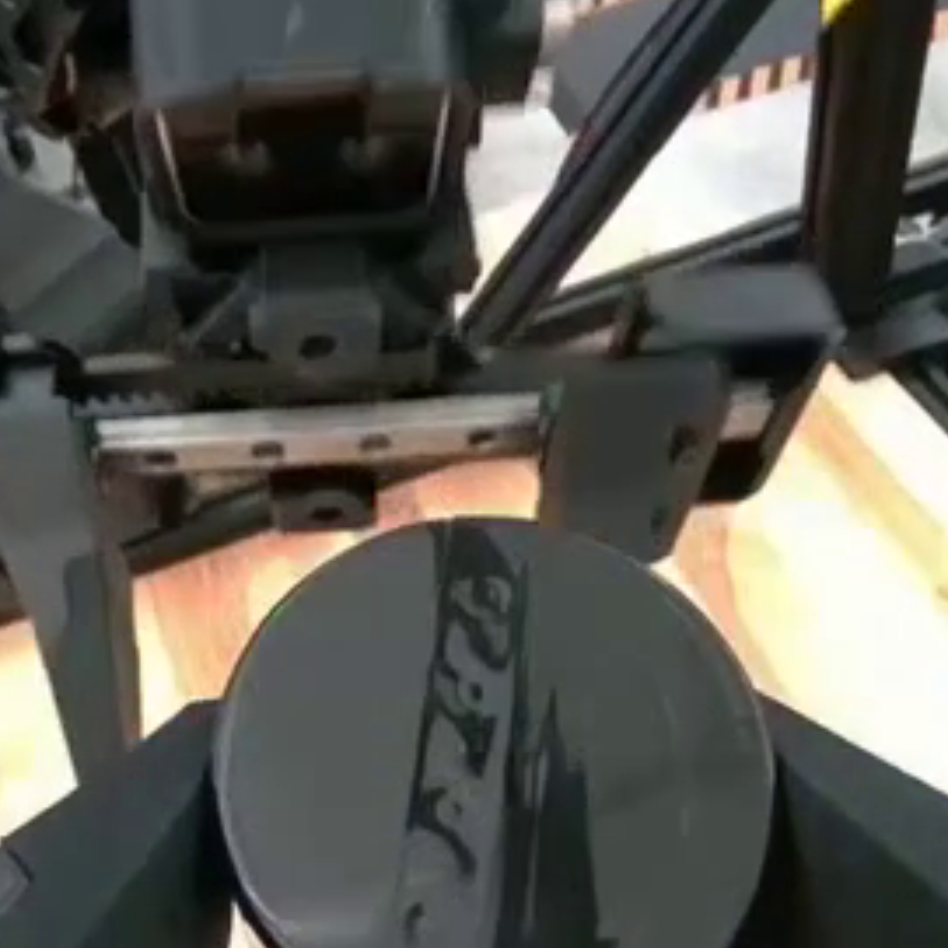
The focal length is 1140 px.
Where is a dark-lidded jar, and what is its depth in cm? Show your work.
Location: (494, 771)
Edges: (218, 790), (774, 790)
Size in the image = 774 − 218 = 556 px
True size ≈ 4.2 cm
Distance from the camera = focal length × true size / size in the image = 1140 × 4.2 / 556 = 8.6 cm
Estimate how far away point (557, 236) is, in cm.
54.4
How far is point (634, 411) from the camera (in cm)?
19.1
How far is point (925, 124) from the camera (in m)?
2.151
